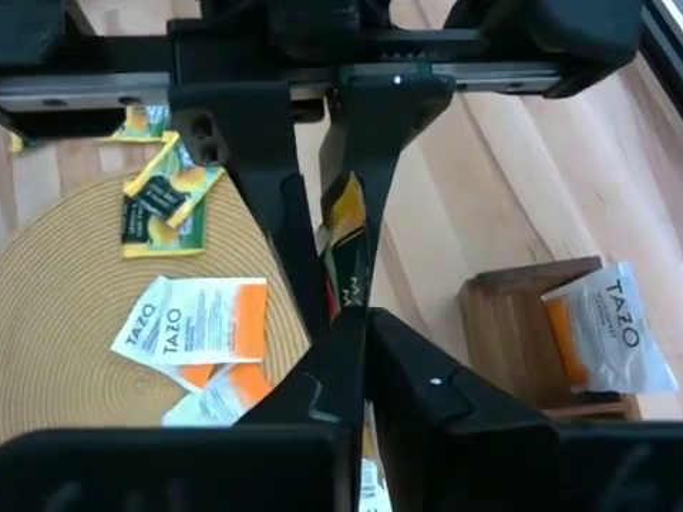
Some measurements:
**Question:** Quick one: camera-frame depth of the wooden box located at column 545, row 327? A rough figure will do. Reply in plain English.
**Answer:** I'd say 31 centimeters.

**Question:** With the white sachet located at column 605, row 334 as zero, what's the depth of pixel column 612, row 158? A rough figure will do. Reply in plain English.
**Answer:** Pixel column 612, row 158 is 9 centimeters farther back.

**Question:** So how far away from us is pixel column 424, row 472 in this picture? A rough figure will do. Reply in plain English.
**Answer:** Approximately 7 centimeters.

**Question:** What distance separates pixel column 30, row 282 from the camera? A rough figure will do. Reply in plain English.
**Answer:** 38 centimeters or so.

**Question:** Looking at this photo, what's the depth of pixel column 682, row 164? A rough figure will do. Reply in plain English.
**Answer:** About 33 centimeters.

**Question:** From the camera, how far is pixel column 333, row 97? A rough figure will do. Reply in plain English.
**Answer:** Somewhere near 14 centimeters.

